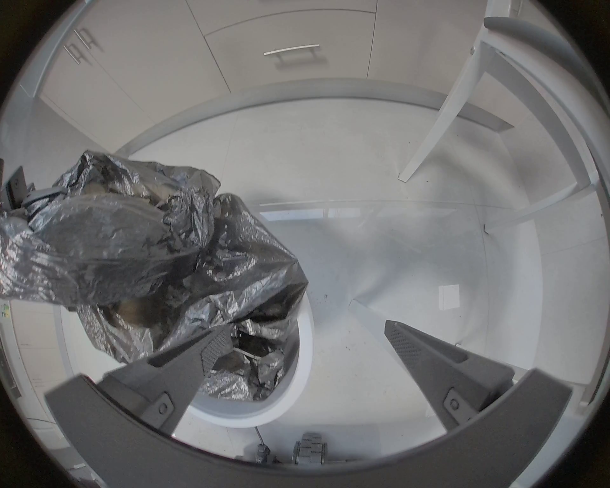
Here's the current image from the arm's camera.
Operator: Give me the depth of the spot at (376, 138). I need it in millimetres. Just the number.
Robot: 436
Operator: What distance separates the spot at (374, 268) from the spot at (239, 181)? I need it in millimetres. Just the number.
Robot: 431
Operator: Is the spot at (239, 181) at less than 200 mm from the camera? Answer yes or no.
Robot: no
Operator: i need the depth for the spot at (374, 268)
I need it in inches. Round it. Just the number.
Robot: 14
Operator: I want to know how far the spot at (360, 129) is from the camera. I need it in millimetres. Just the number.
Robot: 448
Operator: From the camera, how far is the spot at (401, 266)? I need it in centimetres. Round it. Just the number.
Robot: 36
